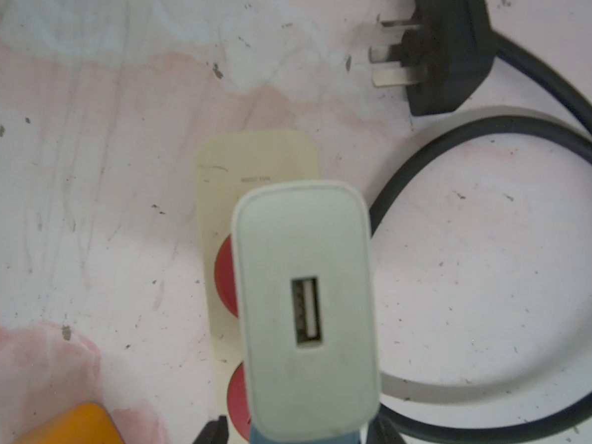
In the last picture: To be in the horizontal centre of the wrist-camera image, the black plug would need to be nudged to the left.
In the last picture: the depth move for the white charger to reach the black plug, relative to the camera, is farther
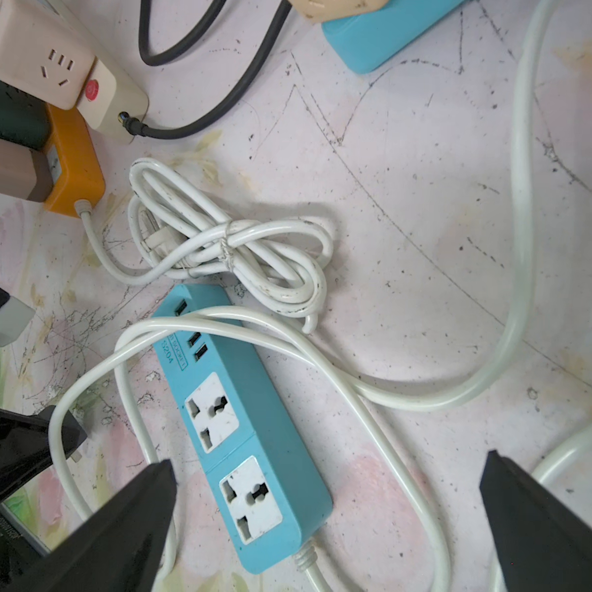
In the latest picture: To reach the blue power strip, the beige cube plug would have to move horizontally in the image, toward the right.
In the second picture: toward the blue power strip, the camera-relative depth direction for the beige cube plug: closer
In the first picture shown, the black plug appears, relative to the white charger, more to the right.
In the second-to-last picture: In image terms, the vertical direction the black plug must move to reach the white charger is down.
